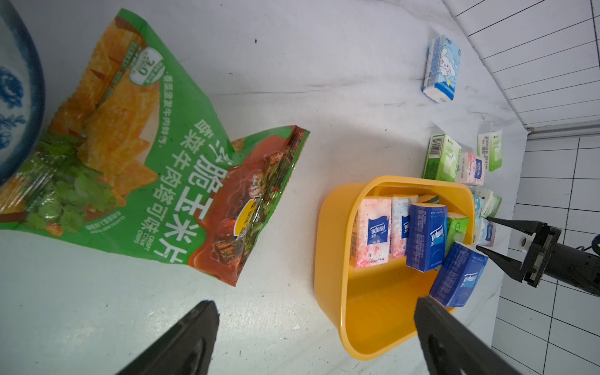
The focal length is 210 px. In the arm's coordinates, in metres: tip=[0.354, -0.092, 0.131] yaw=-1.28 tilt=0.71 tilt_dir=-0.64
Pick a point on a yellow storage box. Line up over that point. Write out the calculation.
Yellow storage box: pixel (328, 227)
Spot straight below the gripper: (247, 249)
Error right in the picture ≈ 0.074 m
Error up in the picture ≈ 0.007 m
Picture right, in the arm's axes = (cos(yaw), sin(yaw)) = (cos(-1.28), sin(-1.28)) = (0.287, -0.958)
Picture up, in the arm's axes = (-sin(yaw), cos(yaw)) = (0.958, 0.287)
Move = error right · picture right + error up · picture up = 0.074 · (0.287, -0.958) + 0.007 · (0.958, 0.287) = (0.028, -0.069) m
New position = tip + move = (0.354, -0.092) + (0.028, -0.069) = (0.382, -0.161) m
Length of the move = √(0.028² + (-0.069)²) = 0.074 m
Lined up before the move (within 0.02 m)? 0.074 ≥ 0.02, so no
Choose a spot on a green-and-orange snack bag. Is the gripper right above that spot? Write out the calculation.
Green-and-orange snack bag: pixel (145, 162)
Spot straight below the gripper: (247, 249)
Error right in the picture ≈ -0.061 m
Error up in the picture ≈ 0.062 m
Picture right, in the arm's axes = (cos(yaw), sin(yaw)) = (cos(-1.28), sin(-1.28)) = (0.287, -0.958)
Picture up, in the arm's axes = (-sin(yaw), cos(yaw)) = (0.958, 0.287)
Move = error right · picture right + error up · picture up = -0.061 · (0.287, -0.958) + 0.062 · (0.958, 0.287) = (0.042, 0.076) m
New position = tip + move = (0.354, -0.092) + (0.042, 0.076) = (0.396, -0.016) m
Length of the move = √(0.042² + 0.076²) = 0.087 m
Lined up (within 0.02 m)? 0.087 ≥ 0.02, so no
